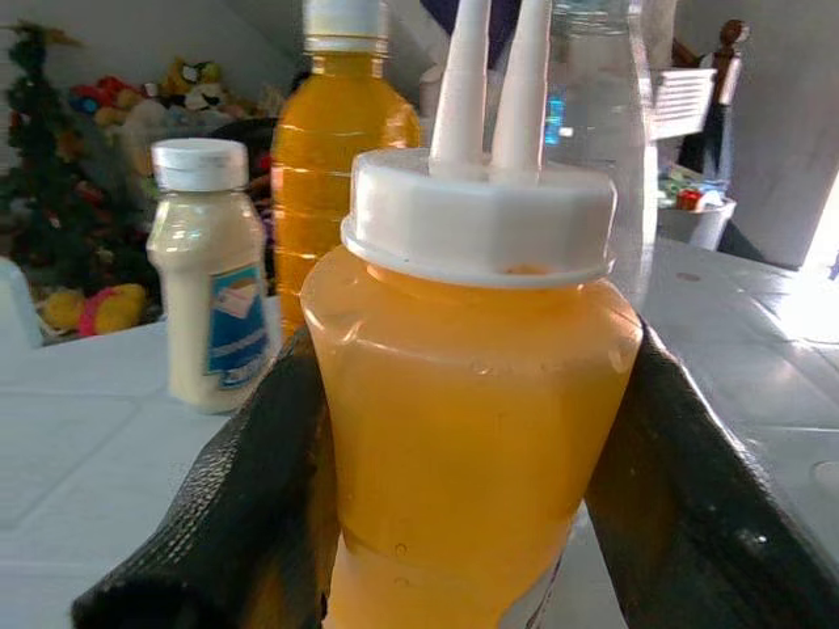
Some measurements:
[request] If I want a cropped picture showing the white bottle at pixel x=207, y=235 without the yellow squeeze bottle at pixel x=476, y=337, should I cut from the left or right side?
[reply] right
[request] Viewed in portrait after an anticlockwise quarter-turn, does the white bottle at pixel x=207, y=235 lie toward the bottom or top?
[reply] bottom
[request] Suppose scene points in front of the lens get negative z values. Which object's z is the maximum of the two, the white bottle at pixel x=207, y=235 or the yellow squeeze bottle at pixel x=476, y=337?
[reply] the yellow squeeze bottle
[request] Relative to the yellow squeeze bottle at pixel x=476, y=337, does the white bottle at pixel x=207, y=235 belong to the background or the foreground of the shot?
[reply] the background
